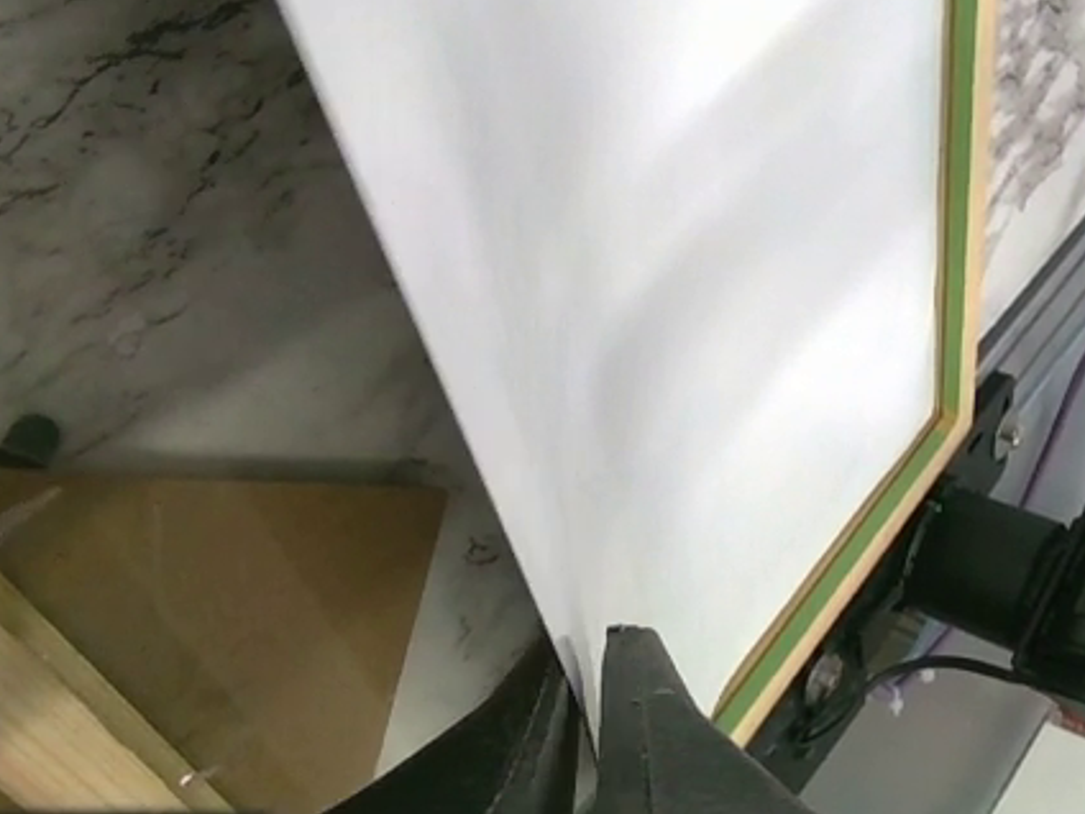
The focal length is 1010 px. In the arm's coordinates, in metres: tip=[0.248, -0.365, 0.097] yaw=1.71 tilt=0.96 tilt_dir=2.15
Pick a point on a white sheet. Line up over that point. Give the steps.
White sheet: pixel (633, 126)
Going straight down, the gripper lands at: (287, 499)
Gap right in the picture ≈ 0.092 m
Gap up in the picture ≈ 0.058 m
Picture right, in the arm's axes = (cos(yaw), sin(yaw)) = (cos(1.71), sin(1.71)) = (-0.139, 0.990)
Picture up, in the arm's axes = (-sin(yaw), cos(yaw)) = (-0.990, -0.139)
Move = gap right × picture right + gap up × picture up = 0.092 × (-0.139, 0.990) + 0.058 × (-0.990, -0.139) = (-0.070, 0.083) m
New position = tip + move = (0.248, -0.365) + (-0.070, 0.083) = (0.178, -0.282) m
Length of the move = √((-0.070)² + 0.083²) = 0.109 m
Lined up before the move (within 0.02 m)? 0.109 ≥ 0.02, so no
